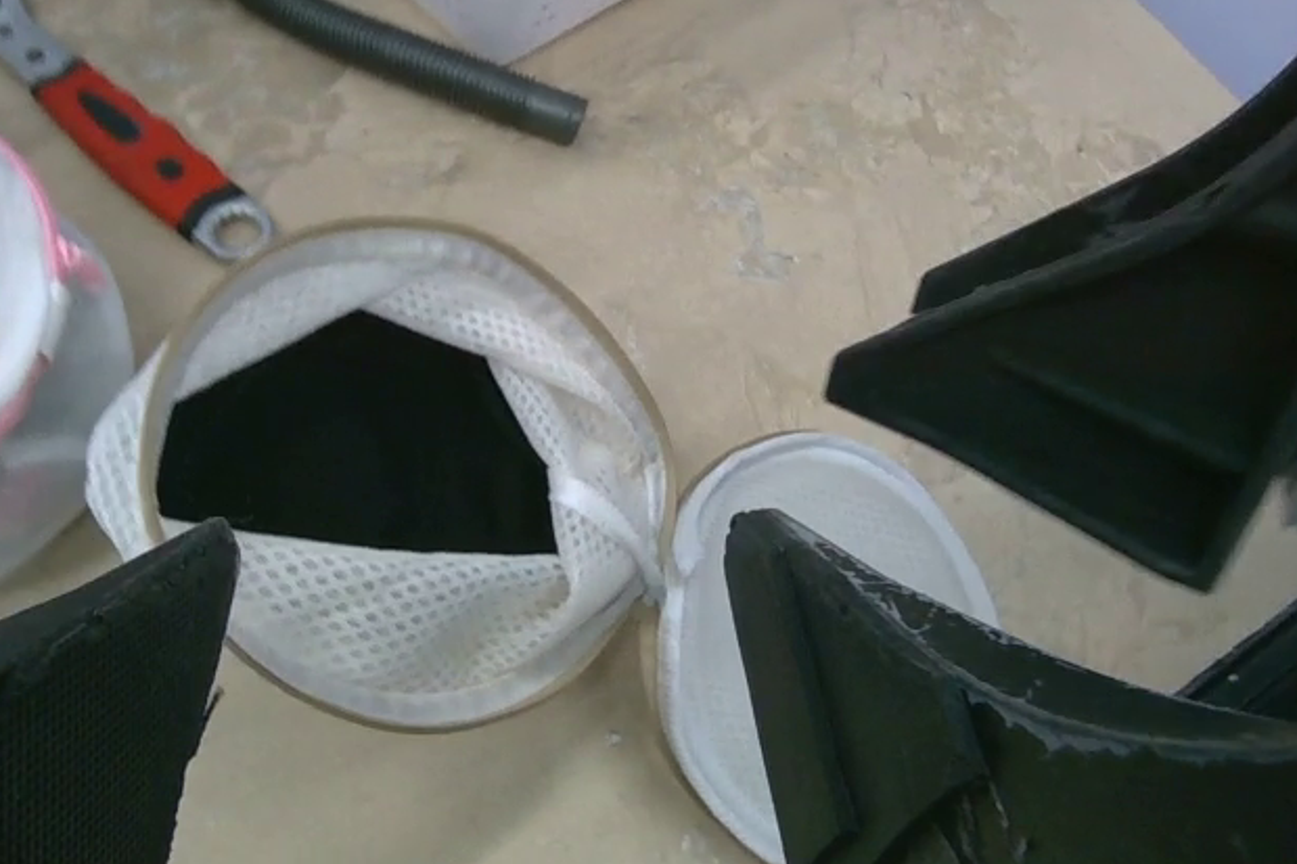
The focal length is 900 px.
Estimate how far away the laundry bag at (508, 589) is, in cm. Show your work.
Physical size ≈ 13.5 cm
Endpoints: (431, 728), (633, 366)
Apparent size = sqrt((633 - 431)^2 + (728 - 366)^2) = 415 px
Depth = focal length * physical size / apparent size = 900 * 13.5 / 415 = 29.3 cm
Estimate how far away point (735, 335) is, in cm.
41.0
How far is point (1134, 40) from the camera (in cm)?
54.7
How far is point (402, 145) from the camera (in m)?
0.429
